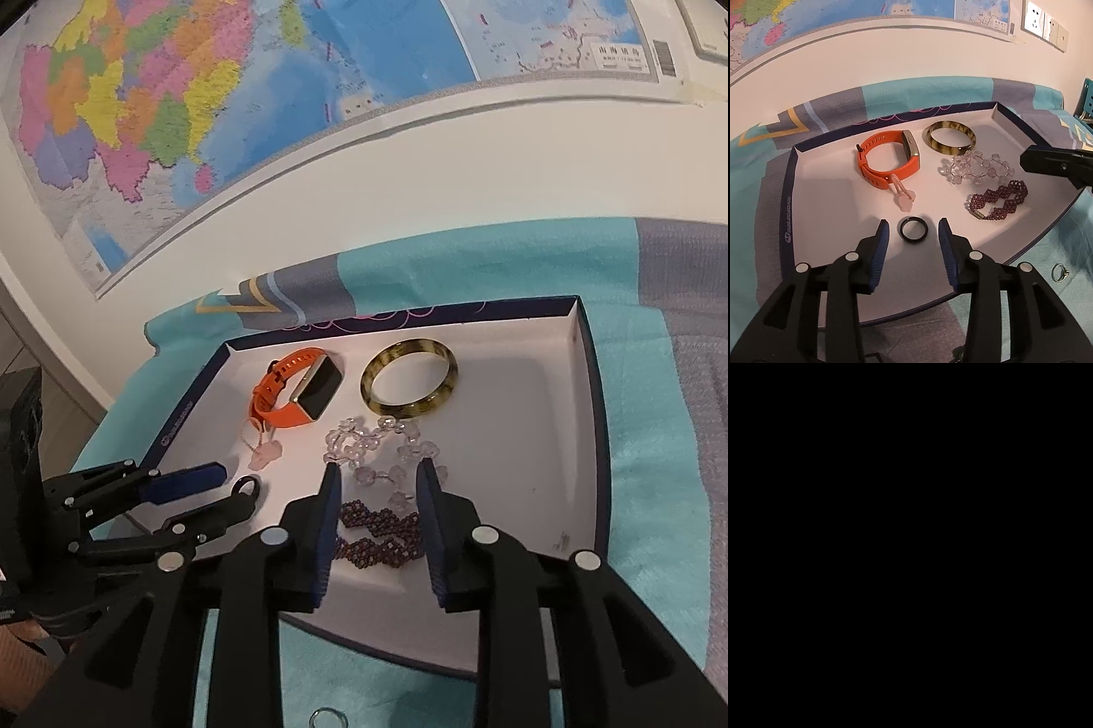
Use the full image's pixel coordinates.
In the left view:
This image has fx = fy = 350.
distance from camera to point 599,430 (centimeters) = 11
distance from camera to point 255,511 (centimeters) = 19
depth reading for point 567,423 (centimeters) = 15
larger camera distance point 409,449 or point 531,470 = point 409,449
